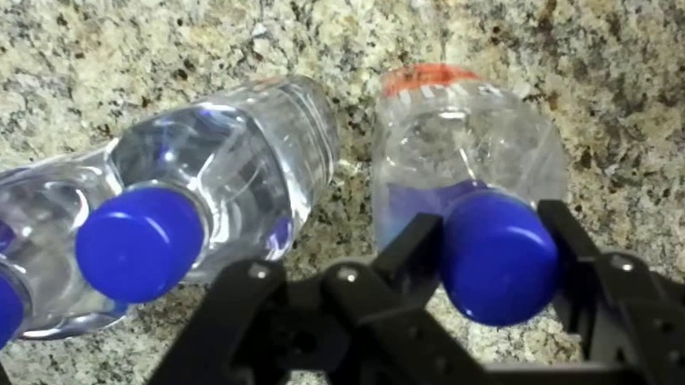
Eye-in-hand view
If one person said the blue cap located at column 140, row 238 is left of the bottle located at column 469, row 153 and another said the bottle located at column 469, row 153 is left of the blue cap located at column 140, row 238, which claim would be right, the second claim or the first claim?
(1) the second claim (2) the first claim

2

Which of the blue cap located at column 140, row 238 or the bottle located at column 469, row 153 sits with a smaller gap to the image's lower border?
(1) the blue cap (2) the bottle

1

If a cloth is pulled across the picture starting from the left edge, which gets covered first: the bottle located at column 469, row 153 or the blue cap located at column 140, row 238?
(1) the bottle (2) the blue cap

2

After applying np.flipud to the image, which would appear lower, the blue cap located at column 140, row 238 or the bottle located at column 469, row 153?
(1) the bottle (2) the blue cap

1

